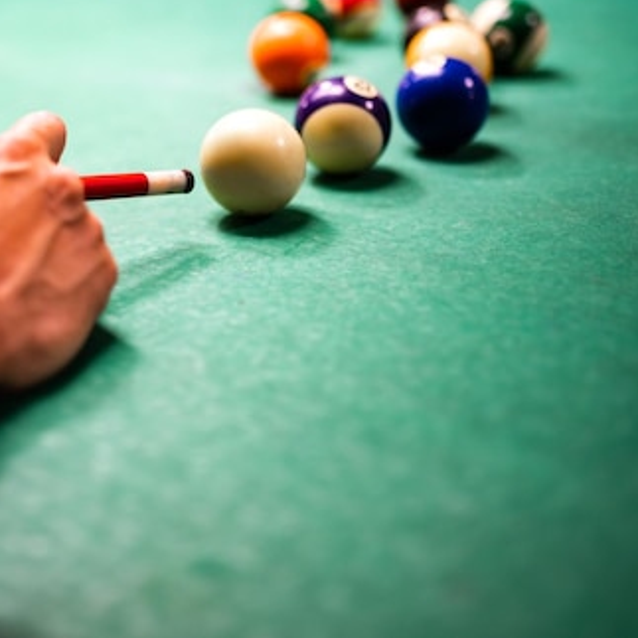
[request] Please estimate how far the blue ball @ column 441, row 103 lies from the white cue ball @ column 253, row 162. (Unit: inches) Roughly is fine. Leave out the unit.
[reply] 6
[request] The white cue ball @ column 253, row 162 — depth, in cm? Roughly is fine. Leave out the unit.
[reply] 82
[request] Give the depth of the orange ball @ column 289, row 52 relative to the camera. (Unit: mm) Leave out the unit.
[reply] 1075
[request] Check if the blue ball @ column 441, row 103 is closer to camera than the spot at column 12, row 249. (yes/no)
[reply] no
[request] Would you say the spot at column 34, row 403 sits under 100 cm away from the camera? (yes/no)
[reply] yes
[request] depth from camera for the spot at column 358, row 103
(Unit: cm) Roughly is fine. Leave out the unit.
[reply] 89
